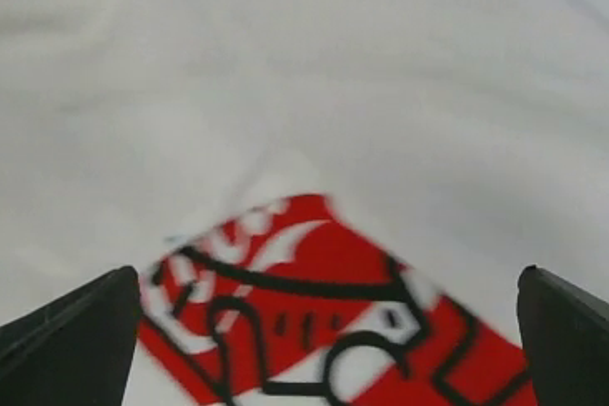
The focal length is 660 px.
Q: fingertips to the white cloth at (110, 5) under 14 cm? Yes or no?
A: no
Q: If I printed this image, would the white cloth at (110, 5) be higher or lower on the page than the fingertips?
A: higher
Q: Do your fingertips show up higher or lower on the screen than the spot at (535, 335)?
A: higher
